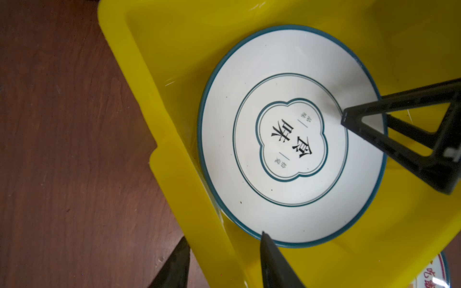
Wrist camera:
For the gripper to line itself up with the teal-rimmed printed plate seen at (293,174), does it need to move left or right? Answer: Right
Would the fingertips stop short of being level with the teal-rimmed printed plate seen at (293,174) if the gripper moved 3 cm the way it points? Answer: Yes
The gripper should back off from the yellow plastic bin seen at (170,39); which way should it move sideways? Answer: Right
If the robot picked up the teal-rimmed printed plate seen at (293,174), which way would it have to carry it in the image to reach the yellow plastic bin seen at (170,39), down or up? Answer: Up
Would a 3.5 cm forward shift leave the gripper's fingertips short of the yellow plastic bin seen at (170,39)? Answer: Yes
